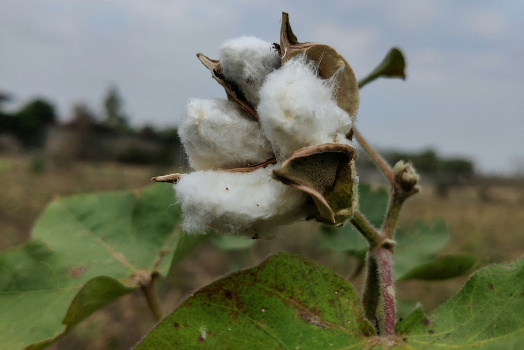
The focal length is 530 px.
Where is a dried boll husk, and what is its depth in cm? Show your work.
Position in the image: (325, 65)
Edge pixels: (282, 25), (358, 100)
Size in pixels = sqrt((358 - 282)^2 + (100 - 25)^2) = 107 px
Real size: about 3.0 cm
Distance from the camera = focal length * real size / size in pixels = 530 * 3.0 / 107 = 14.9 cm
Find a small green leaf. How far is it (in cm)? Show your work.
Position in the image: (440, 268)
Edge pixels: (397, 278), (476, 259)
Size in pixels = sqrt((476 - 397)^2 + (278 - 259)^2) = 81 px
Real size: about 3.8 cm
Distance from the camera = focal length * real size / size in pixels = 530 * 3.8 / 81 = 24.9 cm
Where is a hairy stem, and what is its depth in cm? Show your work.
Position in the image: (386, 288)
Edge pixels: (382, 248), (391, 334)
Size in pixels = sqrt((391 - 382)^2 + (334 - 248)^2) = 86 px
Real size: about 2.6 cm
Distance from the camera = focal length * real size / size in pixels = 530 * 2.6 / 86 = 16.0 cm
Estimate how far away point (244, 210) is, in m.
0.138
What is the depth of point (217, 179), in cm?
14.5
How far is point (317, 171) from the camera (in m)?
0.136
